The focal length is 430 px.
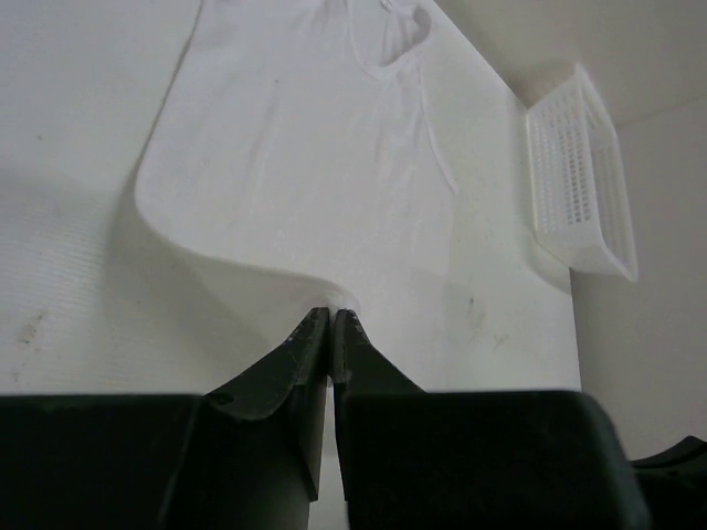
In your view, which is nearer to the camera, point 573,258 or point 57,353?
point 57,353

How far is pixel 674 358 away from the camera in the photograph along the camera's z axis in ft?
2.35

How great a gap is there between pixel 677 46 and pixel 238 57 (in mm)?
734

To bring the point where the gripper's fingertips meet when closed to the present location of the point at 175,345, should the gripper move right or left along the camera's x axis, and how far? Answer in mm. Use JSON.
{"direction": "left", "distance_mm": 101}

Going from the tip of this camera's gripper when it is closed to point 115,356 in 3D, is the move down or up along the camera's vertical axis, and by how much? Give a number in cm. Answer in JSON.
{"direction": "down", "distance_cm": 3.1}

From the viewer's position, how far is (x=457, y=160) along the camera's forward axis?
0.57 m

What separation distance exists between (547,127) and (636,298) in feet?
1.16

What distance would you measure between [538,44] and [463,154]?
0.29 m

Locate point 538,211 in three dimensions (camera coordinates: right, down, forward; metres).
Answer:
(0.325, -0.100, 0.721)

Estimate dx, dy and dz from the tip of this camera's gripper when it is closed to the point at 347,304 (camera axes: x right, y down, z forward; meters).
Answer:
(0.007, 0.012, 0.227)

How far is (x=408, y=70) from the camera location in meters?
0.52

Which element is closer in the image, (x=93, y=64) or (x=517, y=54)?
(x=93, y=64)

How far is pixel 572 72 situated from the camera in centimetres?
74.1

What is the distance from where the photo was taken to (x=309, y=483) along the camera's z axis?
0.07 m

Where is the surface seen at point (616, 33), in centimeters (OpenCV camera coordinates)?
(42.8, -37.4, 67.1)

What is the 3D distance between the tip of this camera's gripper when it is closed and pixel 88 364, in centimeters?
16.1

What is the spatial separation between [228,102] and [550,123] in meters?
0.62

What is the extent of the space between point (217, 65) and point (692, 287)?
2.676 feet

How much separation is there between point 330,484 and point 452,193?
1.697 ft

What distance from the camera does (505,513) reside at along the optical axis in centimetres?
2.9

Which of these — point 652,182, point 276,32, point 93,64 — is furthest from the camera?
point 652,182

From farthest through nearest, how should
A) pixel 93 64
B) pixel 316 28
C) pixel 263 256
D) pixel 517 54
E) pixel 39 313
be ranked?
pixel 517 54, pixel 316 28, pixel 263 256, pixel 93 64, pixel 39 313

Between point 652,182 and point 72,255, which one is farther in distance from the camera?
point 652,182

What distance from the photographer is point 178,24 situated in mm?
305

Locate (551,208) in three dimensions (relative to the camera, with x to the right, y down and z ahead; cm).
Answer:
(33.6, -10.3, 69.8)

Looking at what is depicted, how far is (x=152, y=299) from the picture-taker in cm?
26.1

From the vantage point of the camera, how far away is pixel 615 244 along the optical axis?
32.04 inches
